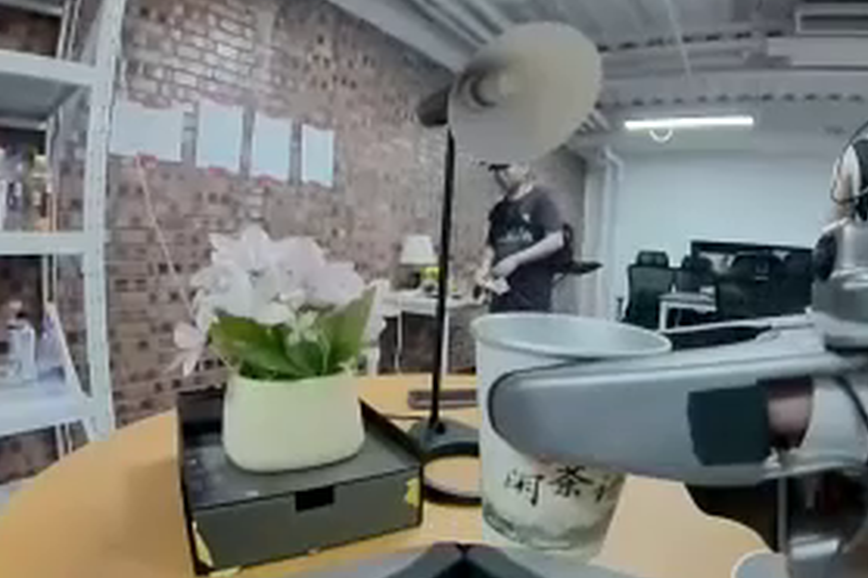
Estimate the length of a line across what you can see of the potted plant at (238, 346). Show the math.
Physical size ≈ 15.9 cm
Edge pixels: (174, 337), (356, 364)
Size in pixels = √((356 - 174)² + (364 - 337)²) = 184 px
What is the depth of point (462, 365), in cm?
362.1
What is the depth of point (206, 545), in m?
0.302
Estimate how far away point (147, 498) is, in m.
0.401
